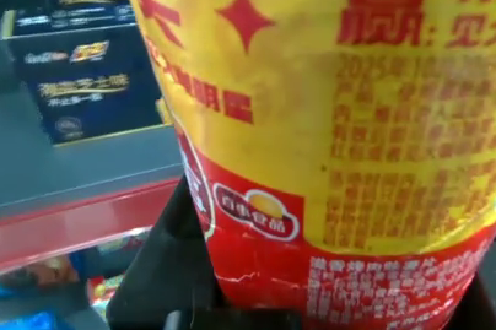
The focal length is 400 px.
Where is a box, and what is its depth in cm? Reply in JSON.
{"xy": [77, 54], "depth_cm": 27.7}
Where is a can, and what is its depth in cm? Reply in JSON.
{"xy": [378, 43], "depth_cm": 4.0}
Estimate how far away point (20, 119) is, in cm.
34.2
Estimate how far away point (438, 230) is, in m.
0.057
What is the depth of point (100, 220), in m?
0.307
